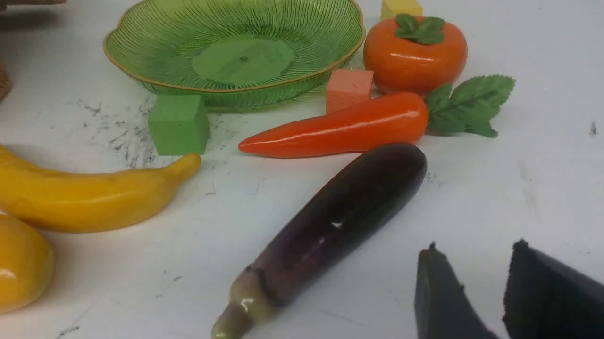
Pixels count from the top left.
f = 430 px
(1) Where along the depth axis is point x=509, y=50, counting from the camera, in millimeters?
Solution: 454 mm or so.
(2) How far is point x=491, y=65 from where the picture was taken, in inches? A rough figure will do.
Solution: Point x=491, y=65 sits about 17 in away.
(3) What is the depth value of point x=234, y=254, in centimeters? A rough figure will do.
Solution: The depth is 27 cm.
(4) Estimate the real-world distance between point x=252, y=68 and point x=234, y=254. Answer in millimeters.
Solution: They're about 228 mm apart.
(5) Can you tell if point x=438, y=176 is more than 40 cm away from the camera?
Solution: no
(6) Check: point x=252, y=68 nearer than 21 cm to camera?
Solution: no
